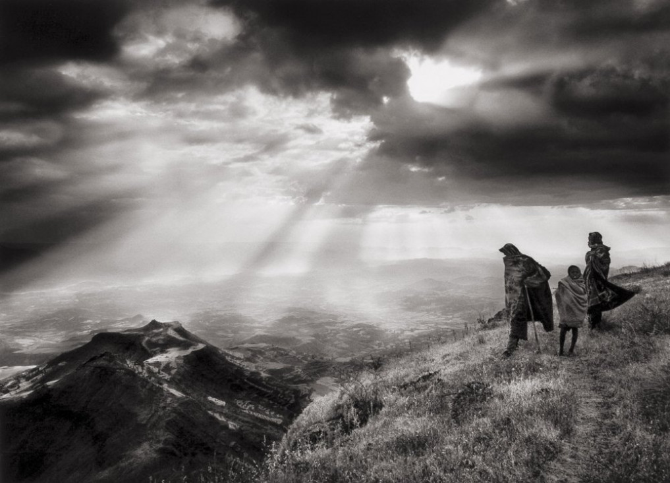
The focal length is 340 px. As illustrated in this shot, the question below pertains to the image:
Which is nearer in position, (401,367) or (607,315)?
(607,315)

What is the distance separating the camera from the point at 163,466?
1407cm

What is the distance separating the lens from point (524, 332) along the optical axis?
12406 millimetres

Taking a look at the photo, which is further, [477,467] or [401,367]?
[401,367]

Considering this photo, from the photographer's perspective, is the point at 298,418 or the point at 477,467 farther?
the point at 298,418

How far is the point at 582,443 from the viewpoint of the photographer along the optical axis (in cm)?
601

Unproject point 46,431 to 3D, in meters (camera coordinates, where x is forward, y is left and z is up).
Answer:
(17.14, 14.52, -9.53)

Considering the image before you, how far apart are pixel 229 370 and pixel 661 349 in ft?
76.5

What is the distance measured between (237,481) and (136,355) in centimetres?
1880

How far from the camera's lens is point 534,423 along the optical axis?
6746 millimetres

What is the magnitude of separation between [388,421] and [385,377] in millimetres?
6702

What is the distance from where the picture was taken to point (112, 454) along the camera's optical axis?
49.0 ft

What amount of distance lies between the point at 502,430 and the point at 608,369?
4426mm

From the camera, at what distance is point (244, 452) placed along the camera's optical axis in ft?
54.4

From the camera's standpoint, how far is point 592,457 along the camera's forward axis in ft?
18.0

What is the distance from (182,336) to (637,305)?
89.6 ft

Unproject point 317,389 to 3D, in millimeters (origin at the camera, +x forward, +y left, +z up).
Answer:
(37250, 1945, -16169)

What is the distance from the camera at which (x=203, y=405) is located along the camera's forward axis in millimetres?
18703

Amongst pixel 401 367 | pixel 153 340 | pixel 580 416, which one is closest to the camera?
pixel 580 416

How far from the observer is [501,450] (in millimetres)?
6141

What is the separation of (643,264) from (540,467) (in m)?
29.4

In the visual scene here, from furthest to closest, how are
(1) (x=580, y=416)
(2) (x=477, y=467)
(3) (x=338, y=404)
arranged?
(3) (x=338, y=404) > (1) (x=580, y=416) > (2) (x=477, y=467)

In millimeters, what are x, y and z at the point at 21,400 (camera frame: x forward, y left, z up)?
(18750, 17256, -8755)
